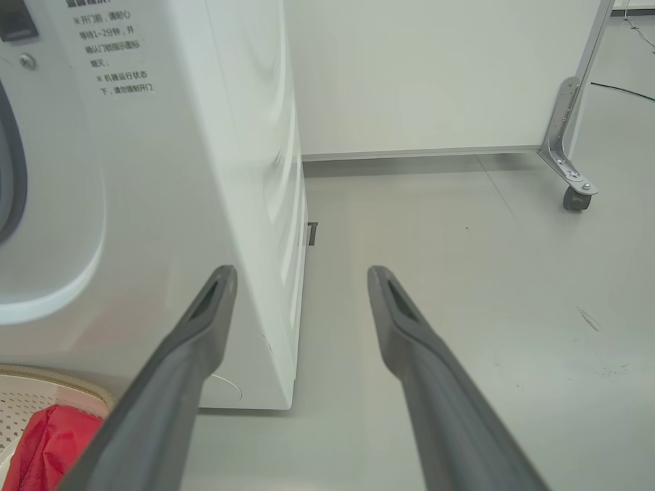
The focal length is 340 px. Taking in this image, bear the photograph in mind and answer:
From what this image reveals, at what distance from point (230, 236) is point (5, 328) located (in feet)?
0.796

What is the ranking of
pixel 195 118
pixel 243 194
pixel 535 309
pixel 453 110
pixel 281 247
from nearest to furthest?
1. pixel 195 118
2. pixel 243 194
3. pixel 281 247
4. pixel 535 309
5. pixel 453 110

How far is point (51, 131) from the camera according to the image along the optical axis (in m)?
0.173

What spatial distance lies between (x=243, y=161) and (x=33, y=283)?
0.206 metres

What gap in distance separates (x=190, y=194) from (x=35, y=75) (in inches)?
3.68

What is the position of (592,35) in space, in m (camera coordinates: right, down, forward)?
(0.459, -0.364, 0.645)

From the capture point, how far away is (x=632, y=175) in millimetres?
776

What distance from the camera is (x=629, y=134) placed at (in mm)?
938

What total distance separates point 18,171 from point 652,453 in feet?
1.958

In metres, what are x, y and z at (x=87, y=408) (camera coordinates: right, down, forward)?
(-0.232, 0.157, 0.287)

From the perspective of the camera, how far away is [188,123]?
0.161m

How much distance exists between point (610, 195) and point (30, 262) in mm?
936

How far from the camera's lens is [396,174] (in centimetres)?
82.3

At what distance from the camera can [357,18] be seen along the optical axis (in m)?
0.614

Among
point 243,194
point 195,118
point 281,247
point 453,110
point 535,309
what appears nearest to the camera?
point 195,118

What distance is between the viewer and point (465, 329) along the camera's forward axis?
0.483 m

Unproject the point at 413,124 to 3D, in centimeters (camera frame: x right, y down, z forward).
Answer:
(17.2, -24.5, 73.1)

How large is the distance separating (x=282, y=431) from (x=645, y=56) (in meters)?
1.965

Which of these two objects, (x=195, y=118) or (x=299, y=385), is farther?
(x=299, y=385)

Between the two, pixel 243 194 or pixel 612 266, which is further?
pixel 612 266

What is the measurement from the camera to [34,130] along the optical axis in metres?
0.173

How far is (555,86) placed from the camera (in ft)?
2.292

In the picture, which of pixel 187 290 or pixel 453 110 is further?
pixel 453 110
